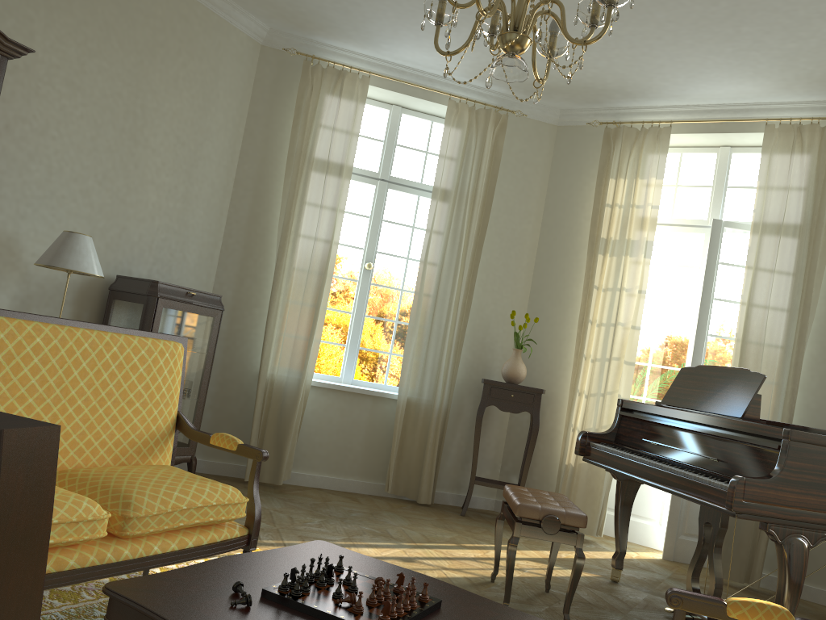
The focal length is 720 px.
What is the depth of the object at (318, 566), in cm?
201.4
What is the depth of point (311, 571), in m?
1.963
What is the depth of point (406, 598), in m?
1.875
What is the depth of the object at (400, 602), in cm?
185.4
